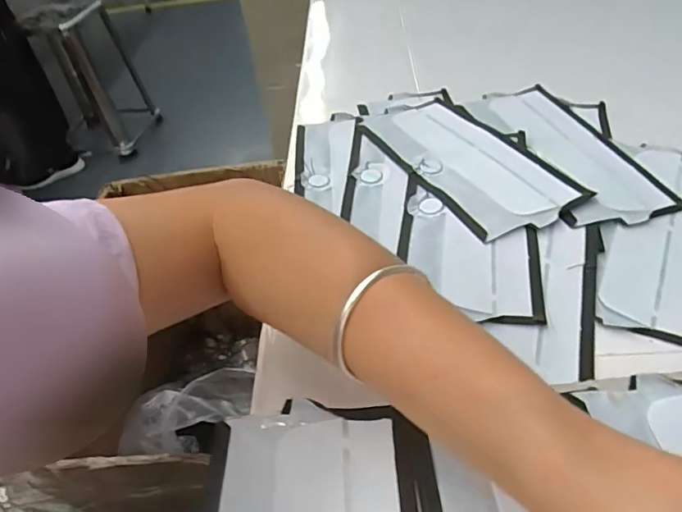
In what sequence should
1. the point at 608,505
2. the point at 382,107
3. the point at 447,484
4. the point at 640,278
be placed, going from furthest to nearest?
1. the point at 382,107
2. the point at 640,278
3. the point at 447,484
4. the point at 608,505

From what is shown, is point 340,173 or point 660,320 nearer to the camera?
point 660,320

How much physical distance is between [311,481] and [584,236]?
278 mm

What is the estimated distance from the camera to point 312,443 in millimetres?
279

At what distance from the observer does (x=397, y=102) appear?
583 millimetres

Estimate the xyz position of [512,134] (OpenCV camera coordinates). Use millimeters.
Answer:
(167, -119, 497)

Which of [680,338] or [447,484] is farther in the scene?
[680,338]

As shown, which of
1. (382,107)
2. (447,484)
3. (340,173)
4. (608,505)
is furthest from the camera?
(382,107)

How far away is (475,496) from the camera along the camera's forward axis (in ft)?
0.82

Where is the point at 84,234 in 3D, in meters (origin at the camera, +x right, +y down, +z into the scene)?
(-0.119, -0.010, 0.237)

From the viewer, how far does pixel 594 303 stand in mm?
355

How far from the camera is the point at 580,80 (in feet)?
5.26

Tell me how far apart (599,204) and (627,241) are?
1.56 inches

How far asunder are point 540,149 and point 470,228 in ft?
0.46

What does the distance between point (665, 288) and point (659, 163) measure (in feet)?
0.51

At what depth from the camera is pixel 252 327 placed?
0.76 meters

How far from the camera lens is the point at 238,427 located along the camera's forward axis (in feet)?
0.94

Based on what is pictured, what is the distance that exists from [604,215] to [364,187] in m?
0.20

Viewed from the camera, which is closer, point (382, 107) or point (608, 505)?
point (608, 505)

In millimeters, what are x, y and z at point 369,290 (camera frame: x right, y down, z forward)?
(13, 16, 232)

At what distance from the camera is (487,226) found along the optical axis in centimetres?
40.9

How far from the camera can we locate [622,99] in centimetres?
156.6

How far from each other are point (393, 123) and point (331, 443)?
1.215 ft
